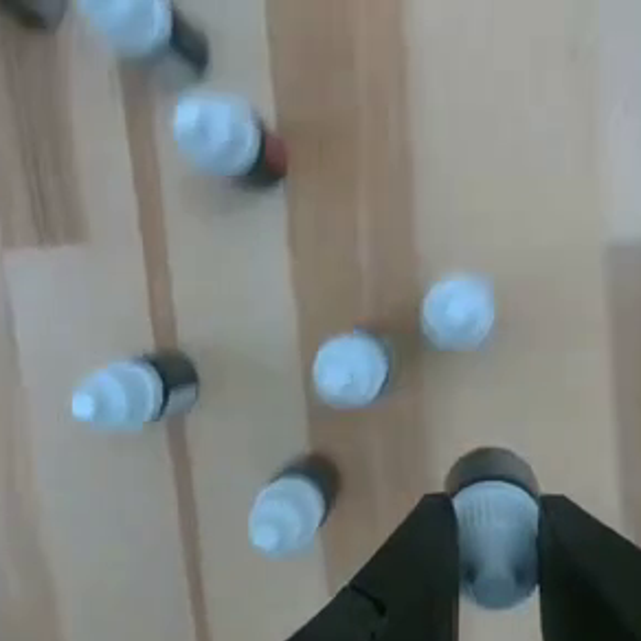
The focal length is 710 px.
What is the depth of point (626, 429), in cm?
20.6
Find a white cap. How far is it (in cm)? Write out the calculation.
Position in the image: (352, 358)
Edge pixels: (312, 369), (387, 369)
Span in the image = 387 - 312 = 75 px
Real span ~ 1.9 cm
Depth = focal length * real span / span in the image = 710 * 1.9 / 75 = 18.0 cm
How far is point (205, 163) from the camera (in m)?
0.170
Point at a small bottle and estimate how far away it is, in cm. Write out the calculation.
Position in the image: (143, 387)
Edge pixels: (121, 360), (146, 425)
Span in the image = sqrt((146 - 121)**2 + (425 - 360)**2) = 70 px
Real span ~ 1.8 cm
Depth = focal length * real span / span in the image = 710 * 1.8 / 70 = 18.3 cm
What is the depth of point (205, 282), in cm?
21.0
